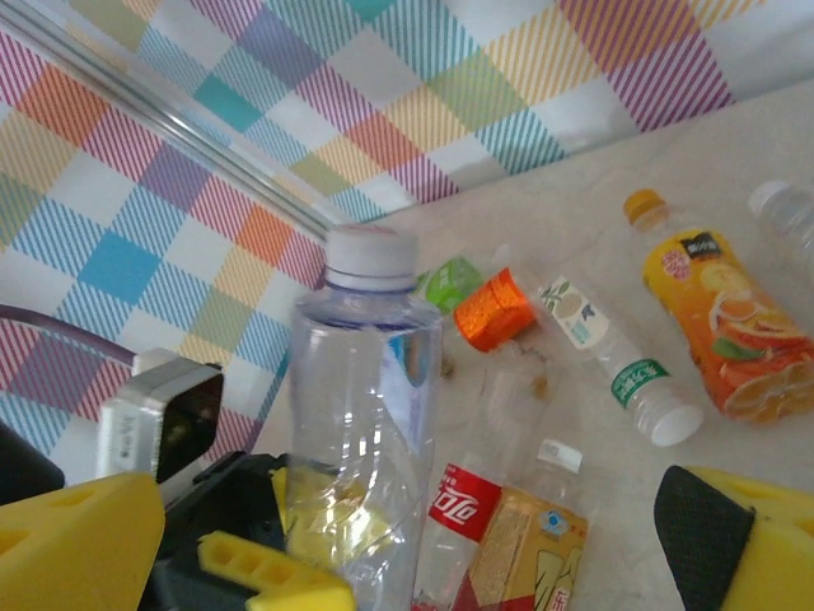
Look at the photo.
Suppose you drive the end effector forward by 8 centimetres. Would you still come up short of the orange juice bottle located at (725, 318)? Yes.
Compared with the jaws, is the orange juice bottle located at (725, 318) on the left or the right? right
